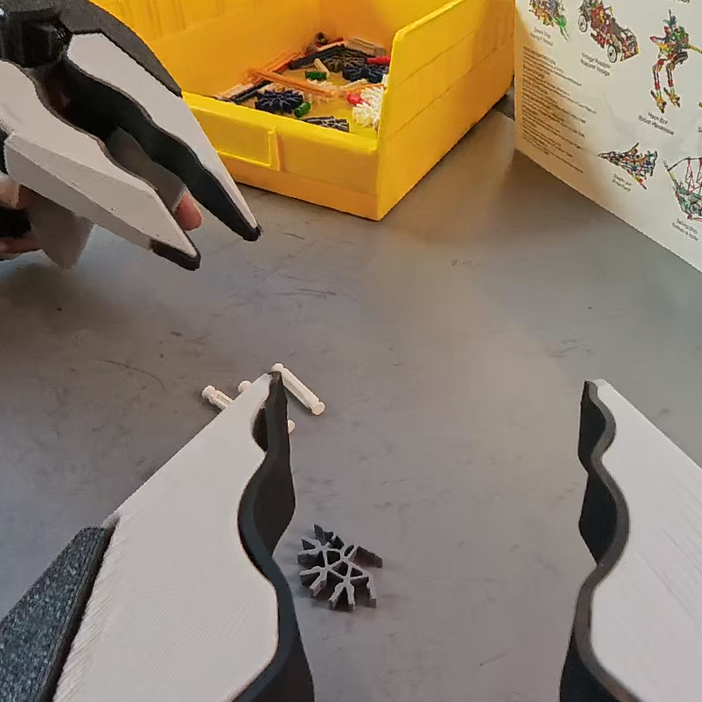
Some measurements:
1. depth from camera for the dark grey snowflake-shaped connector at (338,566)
20.5 cm
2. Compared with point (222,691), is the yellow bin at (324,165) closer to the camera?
No
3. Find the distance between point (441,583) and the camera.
20.1 cm
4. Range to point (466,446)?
25.0 cm
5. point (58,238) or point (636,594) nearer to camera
Point (636,594)
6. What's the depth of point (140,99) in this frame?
26.5 cm
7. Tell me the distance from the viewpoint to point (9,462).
25.2 cm
